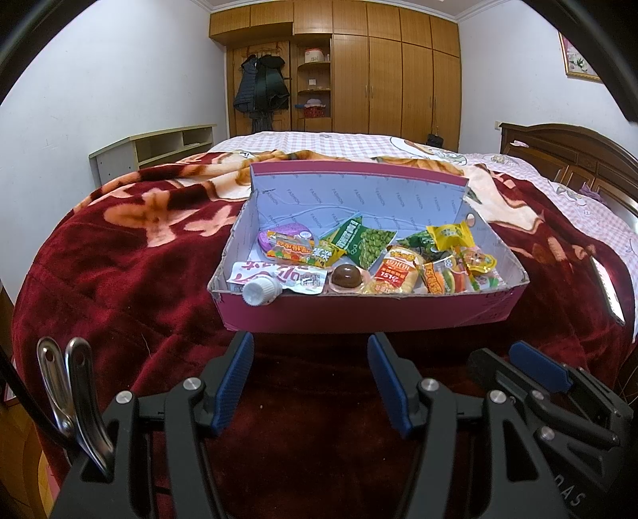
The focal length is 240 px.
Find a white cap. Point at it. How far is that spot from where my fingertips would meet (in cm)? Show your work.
Where the fingertips would meet: at (307, 336), depth ≈ 13.1 cm
White cap: at (259, 292), depth ≈ 13.2 cm
Forward = object depth − fingertip depth = 13.2 − 13.1 = 0.1 cm
Right of the fingertips ≈ -2.6 cm
Down from the fingertips ≈ -2.4 cm
Distance = √(forward² + right² + down²) = √(0.1² + (-2.6)² + (-2.4)²) = 3.5 cm
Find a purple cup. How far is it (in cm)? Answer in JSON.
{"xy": [288, 230], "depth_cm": 27.1}
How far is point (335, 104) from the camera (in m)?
2.24
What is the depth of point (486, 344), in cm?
17.6
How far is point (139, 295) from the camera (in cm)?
19.2
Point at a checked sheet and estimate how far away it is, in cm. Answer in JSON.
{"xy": [319, 142], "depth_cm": 86.8}
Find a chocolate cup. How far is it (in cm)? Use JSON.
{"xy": [346, 276], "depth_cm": 22.1}
